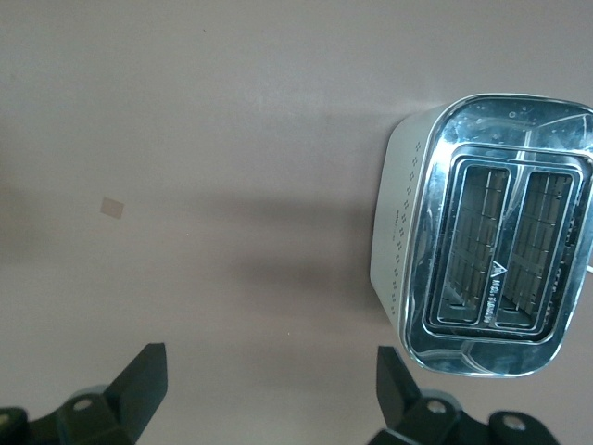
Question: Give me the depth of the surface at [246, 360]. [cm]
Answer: 52.9 cm or so.

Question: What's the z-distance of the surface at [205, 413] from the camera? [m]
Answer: 0.548 m, roughly.

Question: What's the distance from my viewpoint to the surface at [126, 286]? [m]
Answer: It's 0.507 m away.

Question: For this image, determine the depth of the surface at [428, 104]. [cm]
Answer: Looks like 45.3 cm.

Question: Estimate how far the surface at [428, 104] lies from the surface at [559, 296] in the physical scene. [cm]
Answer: Around 26.5 cm.

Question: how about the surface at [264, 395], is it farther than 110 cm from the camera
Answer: No

